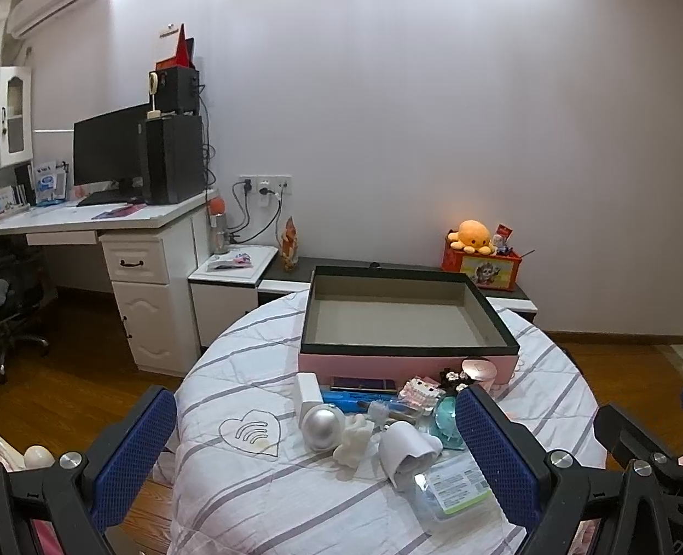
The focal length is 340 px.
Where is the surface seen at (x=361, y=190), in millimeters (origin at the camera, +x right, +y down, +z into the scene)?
(94, -395, 1505)

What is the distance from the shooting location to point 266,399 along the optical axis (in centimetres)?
36.3

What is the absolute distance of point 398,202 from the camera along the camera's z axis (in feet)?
4.978

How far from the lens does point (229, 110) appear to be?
1371 mm

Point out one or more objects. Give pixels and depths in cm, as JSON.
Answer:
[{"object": "silver ball", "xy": [322, 425], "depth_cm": 29.4}, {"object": "white block", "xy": [308, 392], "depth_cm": 33.8}]

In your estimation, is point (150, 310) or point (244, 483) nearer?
point (244, 483)

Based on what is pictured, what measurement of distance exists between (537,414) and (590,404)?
103 mm

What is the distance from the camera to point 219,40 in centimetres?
122.9

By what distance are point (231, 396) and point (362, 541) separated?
8.67 inches

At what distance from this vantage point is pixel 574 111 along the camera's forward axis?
1254mm

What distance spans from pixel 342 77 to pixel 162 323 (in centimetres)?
129.9

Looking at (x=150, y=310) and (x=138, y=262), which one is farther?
(x=150, y=310)

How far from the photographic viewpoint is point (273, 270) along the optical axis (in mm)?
1472

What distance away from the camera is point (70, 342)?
4.730 ft

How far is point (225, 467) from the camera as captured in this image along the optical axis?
272 mm

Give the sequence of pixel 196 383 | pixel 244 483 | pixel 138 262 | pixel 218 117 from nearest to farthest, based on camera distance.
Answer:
1. pixel 244 483
2. pixel 196 383
3. pixel 138 262
4. pixel 218 117

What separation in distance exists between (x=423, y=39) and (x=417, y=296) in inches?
50.20

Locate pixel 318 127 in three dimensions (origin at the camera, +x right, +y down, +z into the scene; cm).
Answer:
(-9.3, -66.9, 139.8)
